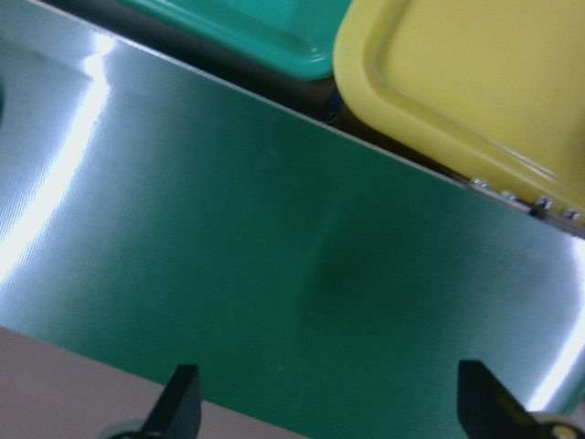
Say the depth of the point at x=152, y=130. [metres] Roughly 0.178 metres.
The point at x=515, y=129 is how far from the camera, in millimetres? Close to 243 millimetres.
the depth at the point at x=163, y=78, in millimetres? The point at x=163, y=78 sits about 172 millimetres away.
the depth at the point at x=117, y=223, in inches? Roughly 7.5 inches.
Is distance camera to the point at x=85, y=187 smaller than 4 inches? no
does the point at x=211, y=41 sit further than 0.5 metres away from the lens no
